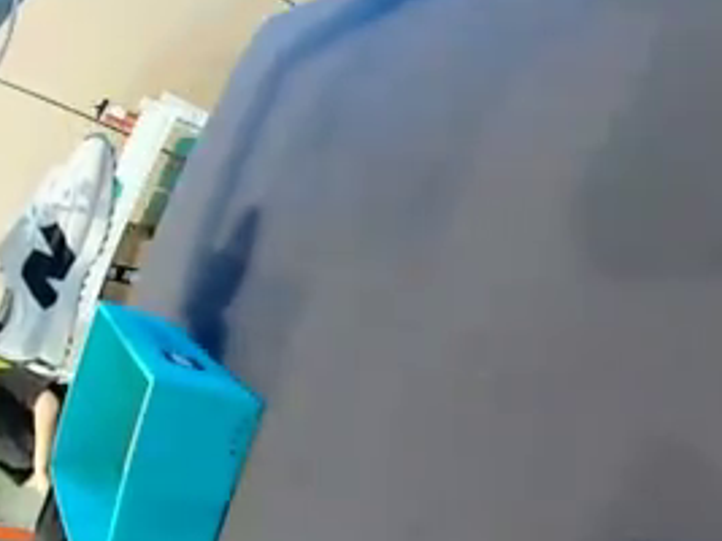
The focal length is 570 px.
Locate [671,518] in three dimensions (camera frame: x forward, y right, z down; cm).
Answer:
(28.0, 18.4, 14.3)

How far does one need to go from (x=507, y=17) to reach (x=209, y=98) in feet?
6.592

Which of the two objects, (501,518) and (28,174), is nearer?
(501,518)

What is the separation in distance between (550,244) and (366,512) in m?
0.274

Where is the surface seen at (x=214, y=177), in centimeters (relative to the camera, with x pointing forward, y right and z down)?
(101.8, -26.7, -17.6)

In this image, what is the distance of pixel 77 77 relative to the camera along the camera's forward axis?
2043 mm

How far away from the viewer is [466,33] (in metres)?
0.618

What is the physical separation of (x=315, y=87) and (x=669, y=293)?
645 mm

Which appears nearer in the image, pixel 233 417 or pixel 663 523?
pixel 663 523

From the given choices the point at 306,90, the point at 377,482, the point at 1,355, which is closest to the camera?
the point at 377,482

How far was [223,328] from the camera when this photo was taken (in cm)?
77.7

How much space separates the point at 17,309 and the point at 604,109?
2.135ft

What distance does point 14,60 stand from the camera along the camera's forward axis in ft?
6.166

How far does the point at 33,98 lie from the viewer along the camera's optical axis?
198.7cm

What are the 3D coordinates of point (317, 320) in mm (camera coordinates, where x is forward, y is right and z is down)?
(613, -47, 53)

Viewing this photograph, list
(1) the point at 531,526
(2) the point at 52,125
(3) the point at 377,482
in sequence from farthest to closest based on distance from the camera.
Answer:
(2) the point at 52,125, (3) the point at 377,482, (1) the point at 531,526

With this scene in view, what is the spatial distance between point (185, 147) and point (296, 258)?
1769 millimetres

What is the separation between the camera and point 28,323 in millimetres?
610

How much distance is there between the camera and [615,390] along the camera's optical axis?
34.3cm

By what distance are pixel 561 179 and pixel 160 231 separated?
0.919m

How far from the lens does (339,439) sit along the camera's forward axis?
522mm

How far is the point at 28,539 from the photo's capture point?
10.306 feet

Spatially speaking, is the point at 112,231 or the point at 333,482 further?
the point at 112,231
